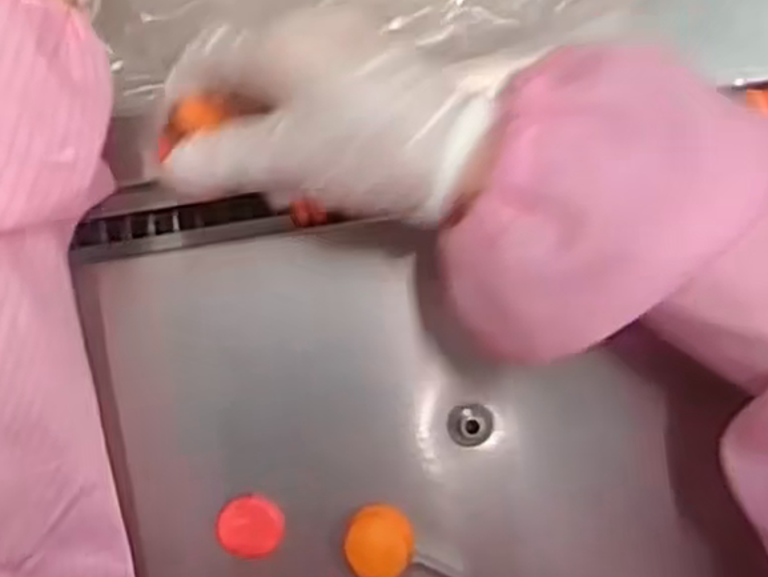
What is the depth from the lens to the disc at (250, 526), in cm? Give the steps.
Edges: (215, 526), (285, 526)
Actual span parallel to the image plane ≈ 3.2 cm
Span in the image = 285 − 215 = 70 px
Focal length ≈ 950 px
Depth = focal length × actual span ÷ span in the image = 950 × 3.2 ÷ 70 = 43.4 cm
